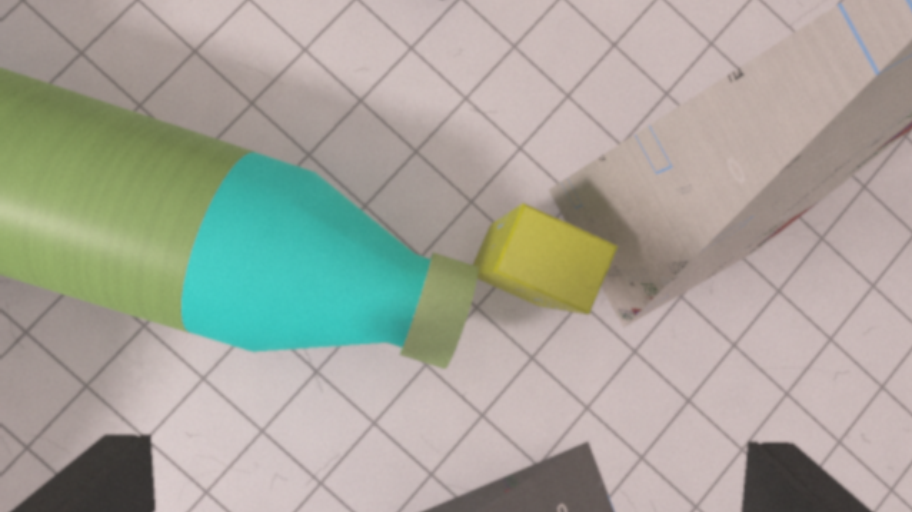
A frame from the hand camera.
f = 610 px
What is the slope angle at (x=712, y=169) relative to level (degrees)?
90
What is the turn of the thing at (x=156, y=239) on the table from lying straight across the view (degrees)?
18
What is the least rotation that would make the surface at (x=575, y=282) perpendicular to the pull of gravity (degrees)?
0
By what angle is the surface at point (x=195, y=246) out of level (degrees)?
6
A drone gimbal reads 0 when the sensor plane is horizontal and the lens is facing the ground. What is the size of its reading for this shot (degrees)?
6
